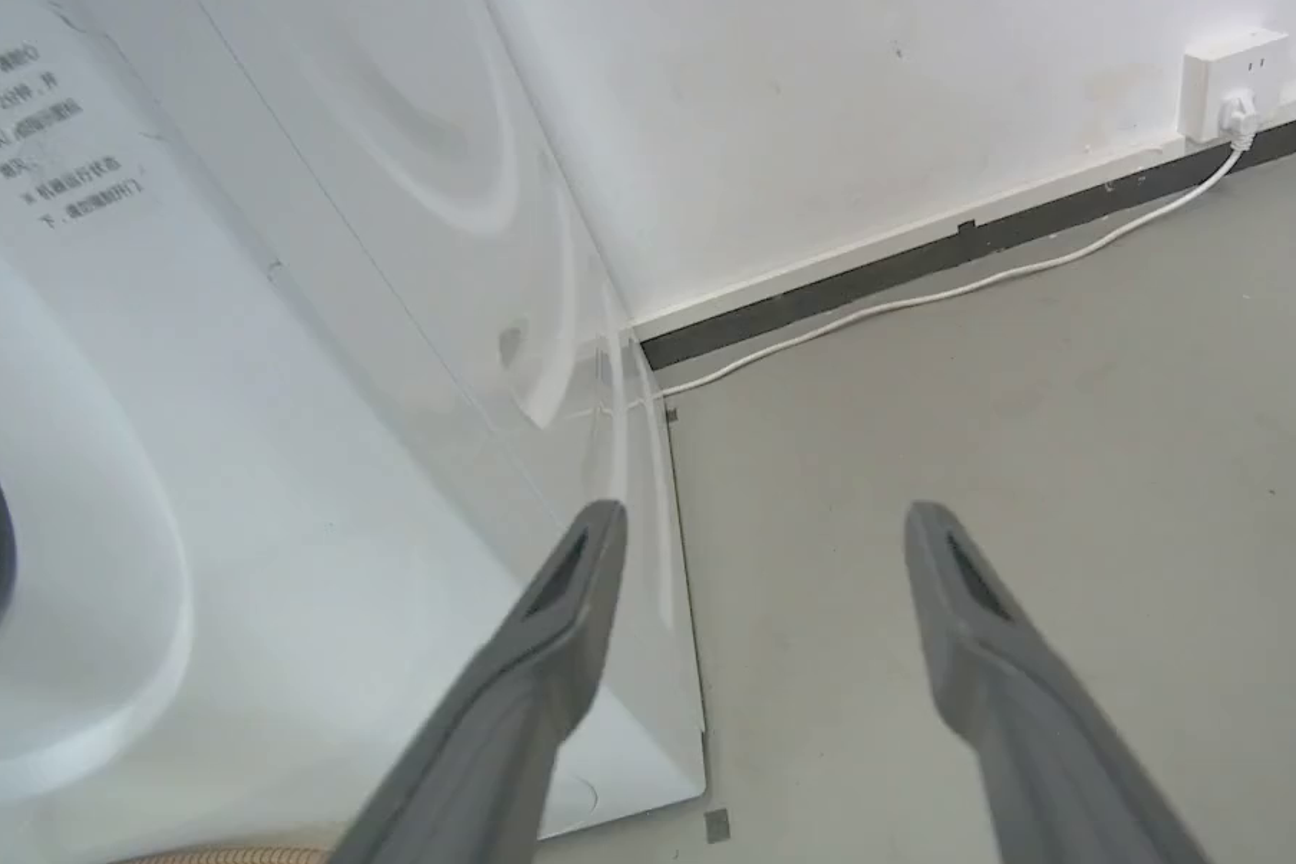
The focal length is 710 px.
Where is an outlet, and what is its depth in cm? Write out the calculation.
Location: (1230, 66)
Opposite edges: (1183, 86), (1280, 86)
Size in pixels = 1280 − 1183 = 97 px
Physical size ≈ 10.3 cm
Distance = focal length × physical size / size in pixels = 710 × 10.3 / 97 = 75.4 cm
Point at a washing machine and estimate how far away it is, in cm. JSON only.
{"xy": [241, 382], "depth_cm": 21.0}
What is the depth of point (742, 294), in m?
0.814
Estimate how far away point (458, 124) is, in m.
0.397
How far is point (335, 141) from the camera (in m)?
0.245
